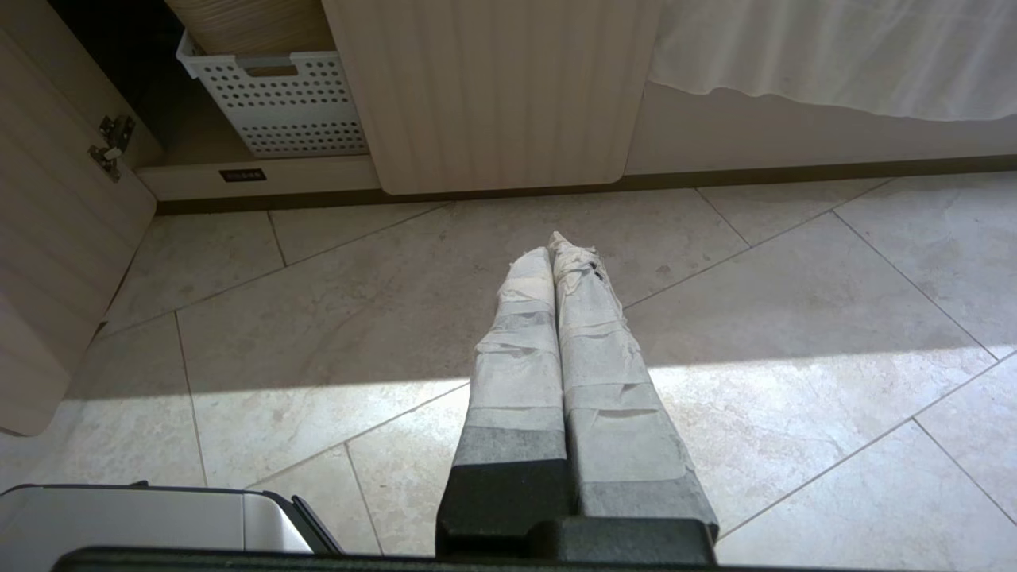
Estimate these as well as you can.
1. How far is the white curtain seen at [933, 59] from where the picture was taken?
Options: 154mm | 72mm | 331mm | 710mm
710mm
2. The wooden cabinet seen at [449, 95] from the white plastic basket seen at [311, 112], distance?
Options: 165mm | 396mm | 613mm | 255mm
255mm
